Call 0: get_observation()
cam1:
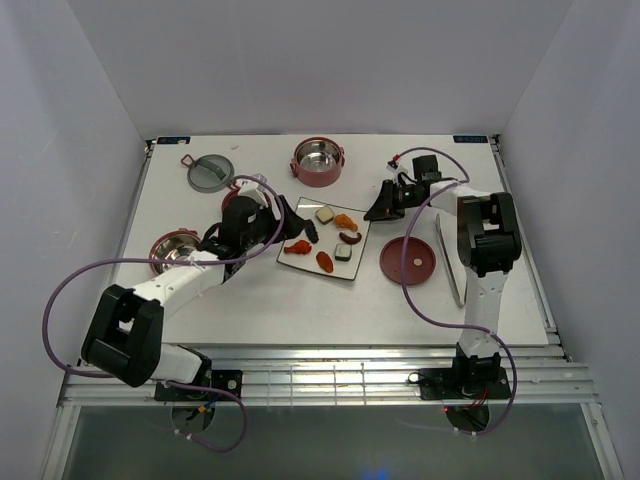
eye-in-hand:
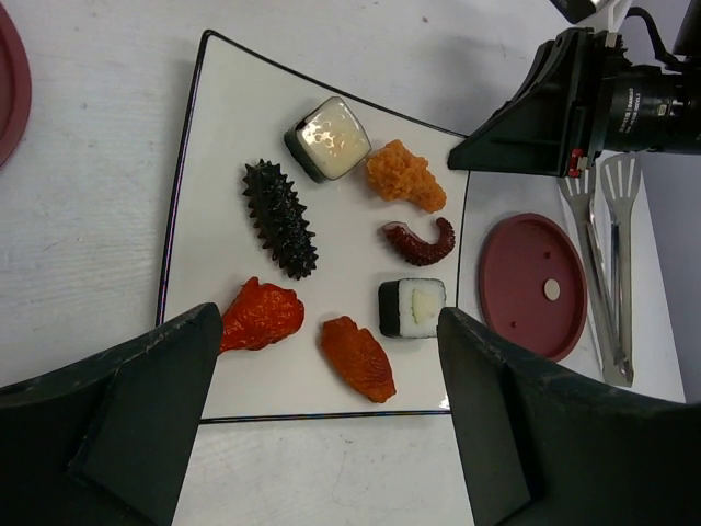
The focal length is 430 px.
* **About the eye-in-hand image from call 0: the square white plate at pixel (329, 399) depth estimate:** 29 centimetres.
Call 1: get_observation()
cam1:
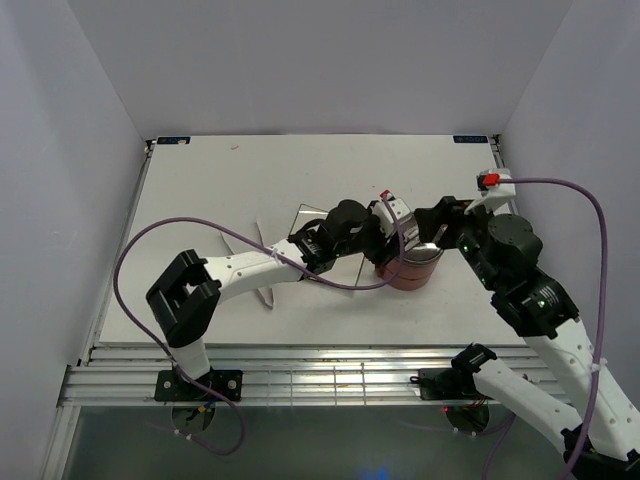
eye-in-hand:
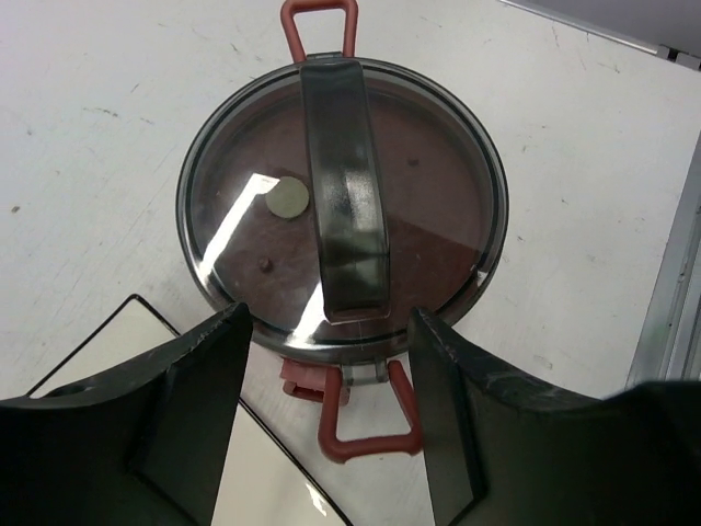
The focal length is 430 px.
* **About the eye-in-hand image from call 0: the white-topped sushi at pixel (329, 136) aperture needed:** 5 centimetres.
